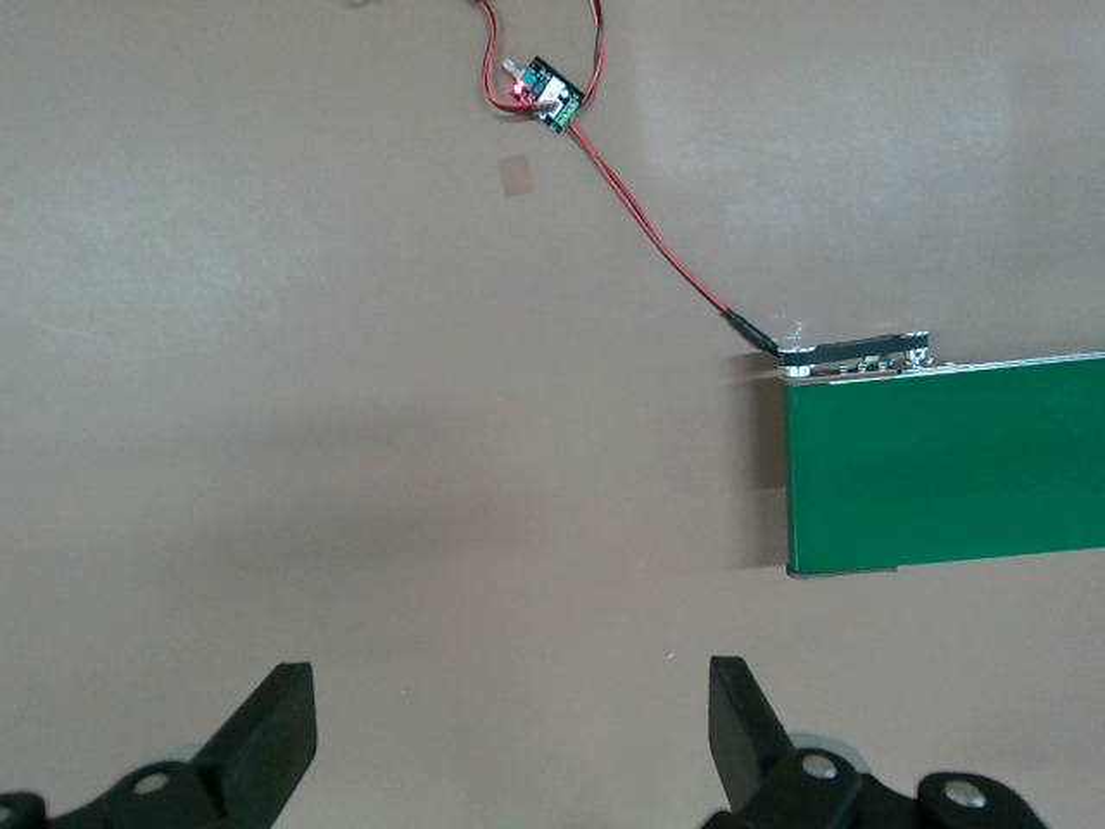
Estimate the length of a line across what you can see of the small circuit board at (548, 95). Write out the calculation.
Real size ≈ 6.1 cm
Endpoints: (512, 64), (572, 116)
Size in pixels = sqrt((572 - 512)^2 + (116 - 64)^2) = 79 px
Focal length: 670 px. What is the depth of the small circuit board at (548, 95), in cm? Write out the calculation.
Distance from the camera = focal length * real size / size in pixels = 670 * 6.1 / 79 = 51.7 cm
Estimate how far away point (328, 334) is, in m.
0.56
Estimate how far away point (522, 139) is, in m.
0.52
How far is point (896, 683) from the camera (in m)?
0.61
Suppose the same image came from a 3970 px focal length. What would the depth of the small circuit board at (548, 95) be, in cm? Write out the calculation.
Distance from the camera = focal length * real size / size in pixels = 3970 * 6.1 / 79 = 306.5 cm
